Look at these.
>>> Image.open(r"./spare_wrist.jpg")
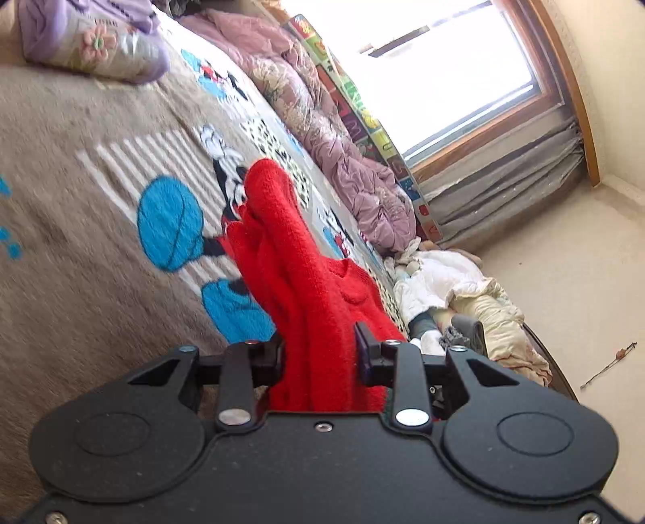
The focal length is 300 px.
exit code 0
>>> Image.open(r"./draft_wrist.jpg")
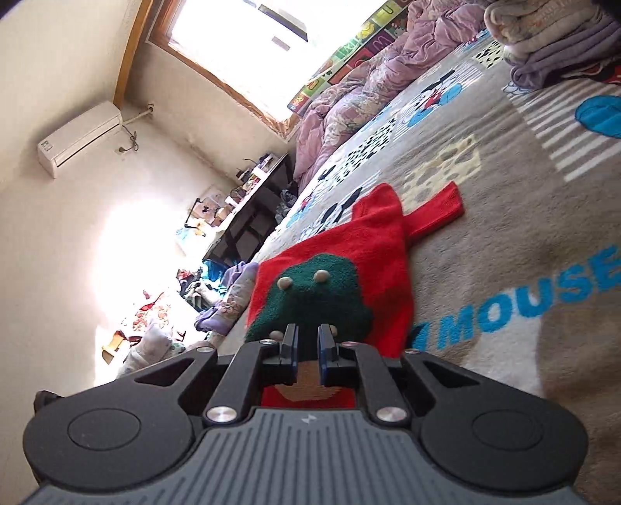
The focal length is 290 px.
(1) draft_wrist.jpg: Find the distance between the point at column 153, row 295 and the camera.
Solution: About 4.5 ft.
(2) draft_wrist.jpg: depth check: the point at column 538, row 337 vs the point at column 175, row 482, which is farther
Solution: The point at column 538, row 337 is further away.
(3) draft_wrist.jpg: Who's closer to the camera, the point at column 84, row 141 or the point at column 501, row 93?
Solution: Going with the point at column 501, row 93.
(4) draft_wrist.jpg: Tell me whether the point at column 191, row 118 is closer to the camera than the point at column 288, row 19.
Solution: No.
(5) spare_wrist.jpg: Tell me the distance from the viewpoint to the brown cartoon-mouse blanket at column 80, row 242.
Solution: About 0.5 ft from the camera.
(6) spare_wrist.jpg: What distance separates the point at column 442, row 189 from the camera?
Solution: Maybe 6.0 ft.
